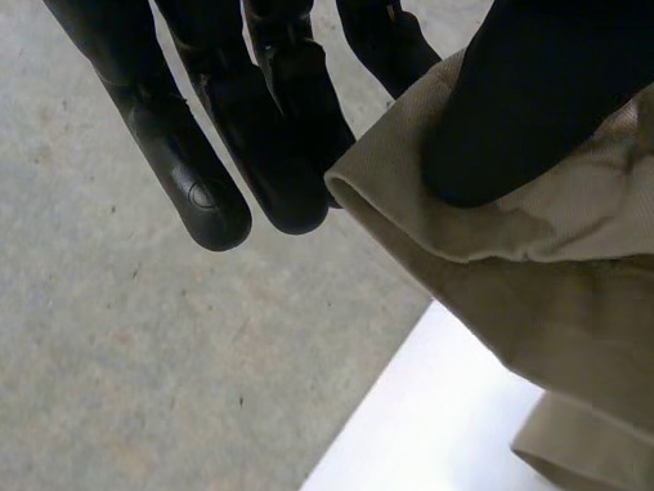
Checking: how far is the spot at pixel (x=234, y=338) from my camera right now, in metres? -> 0.513 m.
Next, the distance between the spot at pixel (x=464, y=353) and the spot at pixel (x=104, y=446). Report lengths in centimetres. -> 35.1 cm.
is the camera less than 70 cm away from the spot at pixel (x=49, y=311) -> Yes.
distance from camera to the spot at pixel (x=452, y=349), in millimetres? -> 398 mm.
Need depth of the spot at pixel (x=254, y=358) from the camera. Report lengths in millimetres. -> 513 mm.
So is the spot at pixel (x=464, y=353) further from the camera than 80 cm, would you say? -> No.
